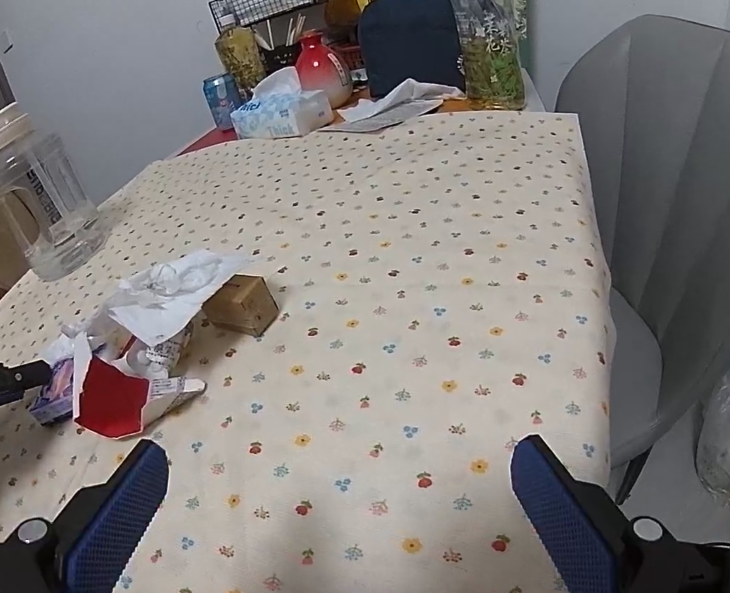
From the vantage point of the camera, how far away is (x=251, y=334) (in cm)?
28.3

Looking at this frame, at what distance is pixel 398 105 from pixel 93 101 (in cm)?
121.0

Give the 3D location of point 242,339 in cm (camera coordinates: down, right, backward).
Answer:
(2.8, -8.2, -28.4)

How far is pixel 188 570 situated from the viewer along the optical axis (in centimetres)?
16.2

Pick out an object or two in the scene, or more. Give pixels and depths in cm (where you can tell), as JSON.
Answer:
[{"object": "red-and-white carton", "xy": [118, 404], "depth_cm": 22.8}, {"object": "navy bag", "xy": [409, 35], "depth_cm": 58.9}, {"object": "grey chair", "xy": [692, 184], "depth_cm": 45.9}, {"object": "big clear water jug", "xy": [54, 198]}, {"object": "brown box", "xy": [242, 301], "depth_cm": 26.3}, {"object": "tissue box", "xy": [281, 110], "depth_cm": 58.2}]

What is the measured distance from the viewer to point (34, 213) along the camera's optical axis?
1.317ft

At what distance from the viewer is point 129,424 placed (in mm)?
229

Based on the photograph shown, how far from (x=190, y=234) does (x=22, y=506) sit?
1.040 ft

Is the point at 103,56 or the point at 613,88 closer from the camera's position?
the point at 613,88

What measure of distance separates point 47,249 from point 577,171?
1.996 ft

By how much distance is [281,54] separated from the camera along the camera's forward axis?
0.826 m

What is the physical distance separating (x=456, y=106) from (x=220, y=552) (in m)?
0.634

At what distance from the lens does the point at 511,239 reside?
0.313 m

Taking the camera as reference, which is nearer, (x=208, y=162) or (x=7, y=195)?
(x=7, y=195)

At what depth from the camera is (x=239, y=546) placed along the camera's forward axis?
0.171 meters

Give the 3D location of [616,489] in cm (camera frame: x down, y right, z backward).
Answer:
(41.3, 56.2, -77.5)

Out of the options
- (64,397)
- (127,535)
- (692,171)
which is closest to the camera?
(127,535)

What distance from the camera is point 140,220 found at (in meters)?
0.511
